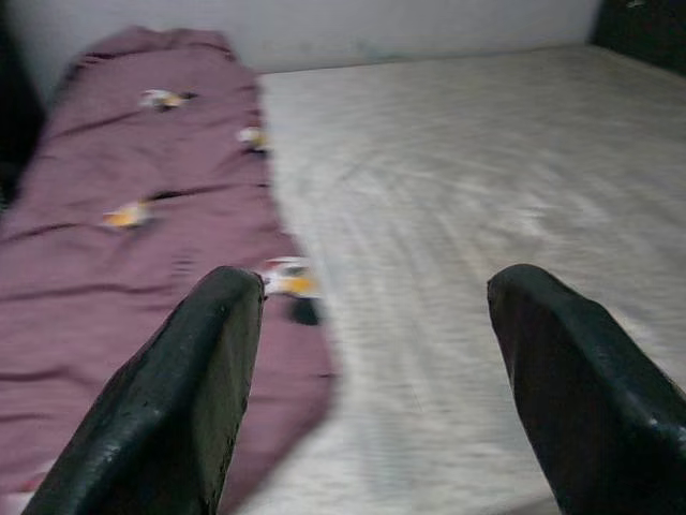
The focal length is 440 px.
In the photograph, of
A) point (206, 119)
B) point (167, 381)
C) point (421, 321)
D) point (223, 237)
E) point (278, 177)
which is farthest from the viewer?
point (206, 119)

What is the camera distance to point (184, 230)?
2.255 ft

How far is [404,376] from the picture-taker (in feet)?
1.675

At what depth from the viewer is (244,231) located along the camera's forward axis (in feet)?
2.218

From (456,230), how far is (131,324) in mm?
500

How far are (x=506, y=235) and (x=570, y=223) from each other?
0.118 meters

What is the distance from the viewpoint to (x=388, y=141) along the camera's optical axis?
984 millimetres

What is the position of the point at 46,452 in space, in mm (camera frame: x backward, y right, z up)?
(-425, -285, -190)

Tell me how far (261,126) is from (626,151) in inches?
31.59

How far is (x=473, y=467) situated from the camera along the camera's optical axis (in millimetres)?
428

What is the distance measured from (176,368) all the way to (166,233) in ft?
2.205

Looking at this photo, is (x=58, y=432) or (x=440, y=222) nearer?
(x=58, y=432)

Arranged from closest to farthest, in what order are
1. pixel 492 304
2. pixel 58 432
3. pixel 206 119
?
1. pixel 492 304
2. pixel 58 432
3. pixel 206 119

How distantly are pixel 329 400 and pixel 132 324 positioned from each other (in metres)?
0.268

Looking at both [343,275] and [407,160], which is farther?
[407,160]

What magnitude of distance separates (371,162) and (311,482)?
63.9 cm

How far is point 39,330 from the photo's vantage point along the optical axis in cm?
54.3

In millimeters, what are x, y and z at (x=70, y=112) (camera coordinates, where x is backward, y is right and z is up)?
(-1021, -634, 331)

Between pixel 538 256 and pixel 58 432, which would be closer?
pixel 58 432

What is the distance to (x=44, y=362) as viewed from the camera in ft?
1.643

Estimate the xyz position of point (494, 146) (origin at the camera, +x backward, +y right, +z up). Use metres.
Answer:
(-0.951, 0.329, 0.234)

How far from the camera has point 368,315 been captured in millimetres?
583

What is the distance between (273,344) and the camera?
1.695ft
